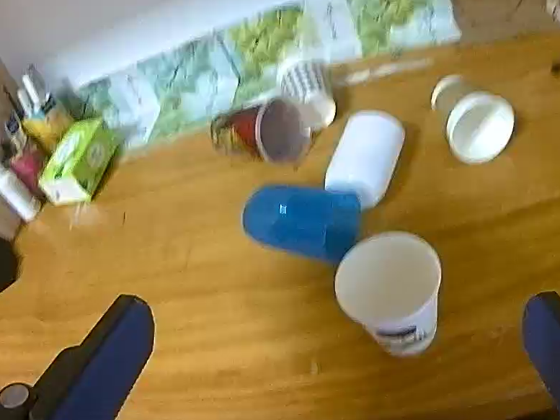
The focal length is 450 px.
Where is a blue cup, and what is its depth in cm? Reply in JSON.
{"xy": [303, 220], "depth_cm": 38.4}
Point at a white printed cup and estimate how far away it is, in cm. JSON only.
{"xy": [387, 282], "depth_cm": 28.8}
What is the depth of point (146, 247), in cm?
49.7
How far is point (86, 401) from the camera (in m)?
0.07
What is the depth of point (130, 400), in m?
0.35
